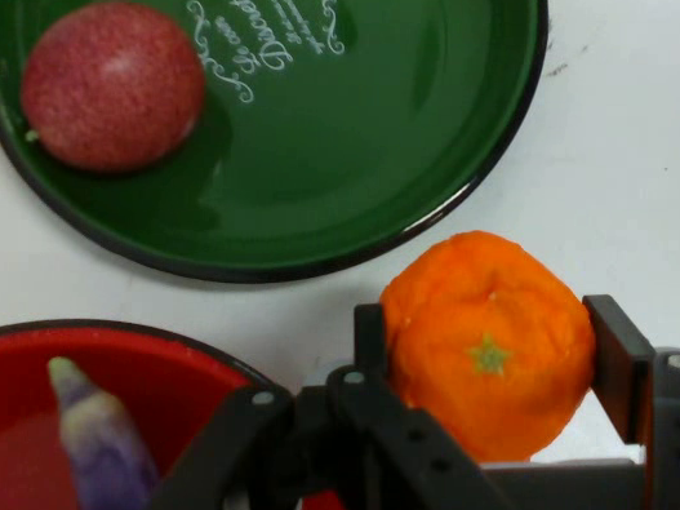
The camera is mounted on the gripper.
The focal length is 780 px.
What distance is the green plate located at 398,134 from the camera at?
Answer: 31.6 cm
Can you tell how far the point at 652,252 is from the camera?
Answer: 30.5 cm
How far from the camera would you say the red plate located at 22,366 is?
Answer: 27.2 cm
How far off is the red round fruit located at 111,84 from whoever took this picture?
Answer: 27.1 cm
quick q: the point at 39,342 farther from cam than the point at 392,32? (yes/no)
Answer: no
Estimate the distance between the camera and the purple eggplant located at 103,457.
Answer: 25.5 cm
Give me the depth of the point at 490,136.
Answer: 28.5 cm
